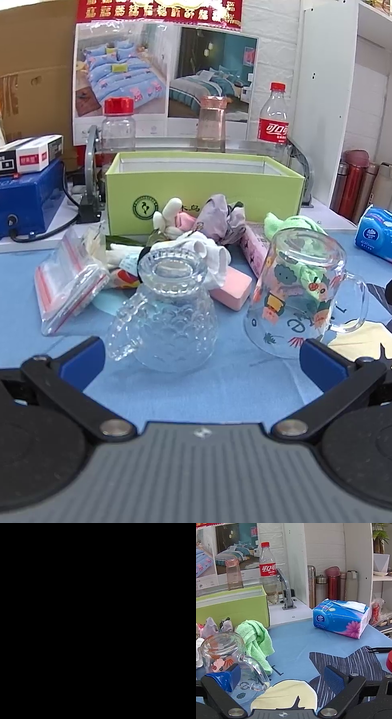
Distance from camera to the open green box at pixel x=219, y=614: does it exceed 50 centimeters?
no
Say the depth of the green towel at pixel x=257, y=639.
30.2 centimeters
Estimate the distance that separates the blue tissue pack at pixel x=341, y=620 and point x=221, y=608.
30.3 centimeters
